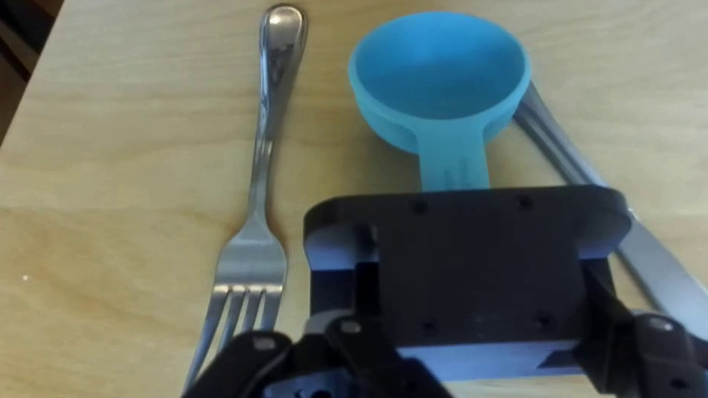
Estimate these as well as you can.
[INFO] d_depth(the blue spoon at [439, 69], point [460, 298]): 3.9 inches
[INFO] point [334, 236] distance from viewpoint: 6.2 inches
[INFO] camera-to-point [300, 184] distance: 9.2 inches
